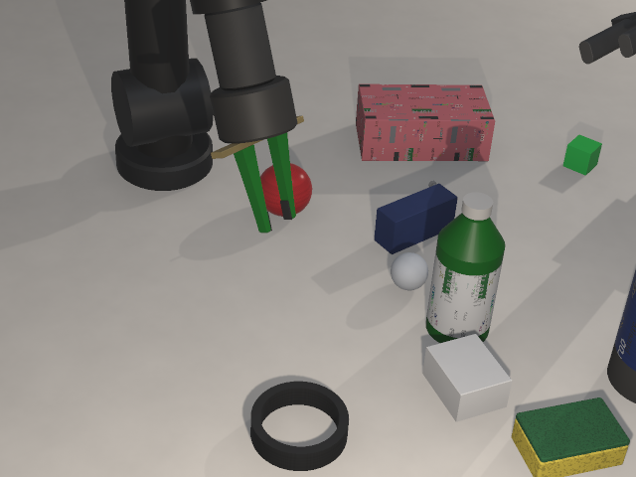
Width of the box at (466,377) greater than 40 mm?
yes
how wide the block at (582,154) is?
44 mm
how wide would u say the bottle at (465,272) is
66 mm
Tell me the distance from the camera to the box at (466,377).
1075 mm
